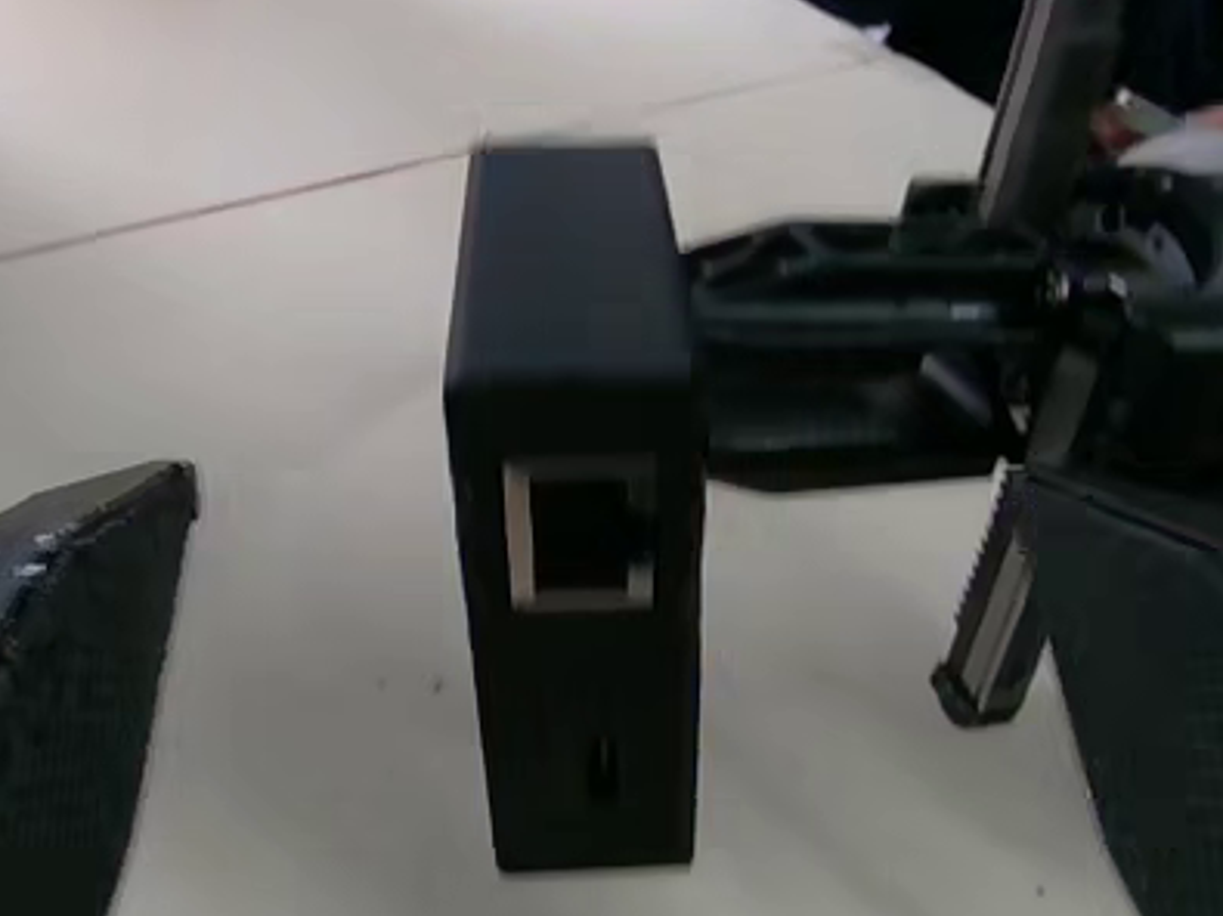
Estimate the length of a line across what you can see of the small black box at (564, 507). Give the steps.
Actual span ≈ 2.1 cm
Opposite edges: (457, 512), (705, 501)
Span in pixels = √((705 - 457)² + (512 - 501)²) = 248 px
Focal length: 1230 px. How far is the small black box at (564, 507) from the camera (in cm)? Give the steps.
Distance from the camera = focal length · actual span / span in pixels = 1230 · 2.1 / 248 = 10.4 cm
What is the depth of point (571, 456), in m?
0.103
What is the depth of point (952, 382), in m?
0.156
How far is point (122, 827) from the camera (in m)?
0.082
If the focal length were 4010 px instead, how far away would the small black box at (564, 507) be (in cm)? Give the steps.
Distance from the camera = focal length · actual span / span in pixels = 4010 · 2.1 / 248 = 34.0 cm
